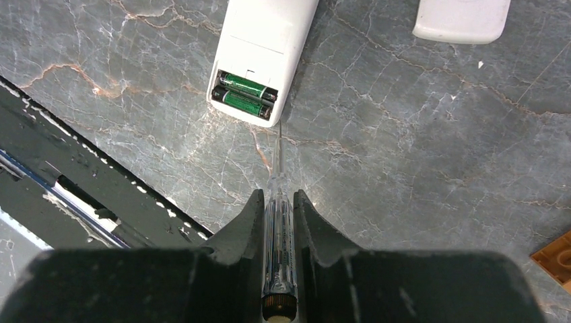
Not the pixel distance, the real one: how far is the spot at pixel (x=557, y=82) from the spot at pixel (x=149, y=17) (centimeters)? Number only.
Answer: 27.4
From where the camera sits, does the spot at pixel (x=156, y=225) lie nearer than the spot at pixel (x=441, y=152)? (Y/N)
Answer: N
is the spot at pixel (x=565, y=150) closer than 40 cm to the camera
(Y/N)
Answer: Y
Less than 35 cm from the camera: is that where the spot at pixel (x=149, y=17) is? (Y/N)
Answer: Y
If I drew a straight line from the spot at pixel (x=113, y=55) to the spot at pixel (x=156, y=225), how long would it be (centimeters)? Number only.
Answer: 14.4
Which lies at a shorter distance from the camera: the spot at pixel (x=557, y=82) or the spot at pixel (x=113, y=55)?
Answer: spot at pixel (x=557, y=82)
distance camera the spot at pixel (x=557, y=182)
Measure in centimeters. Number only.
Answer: 18.8
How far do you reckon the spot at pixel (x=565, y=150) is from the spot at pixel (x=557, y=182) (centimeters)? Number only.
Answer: 2.1
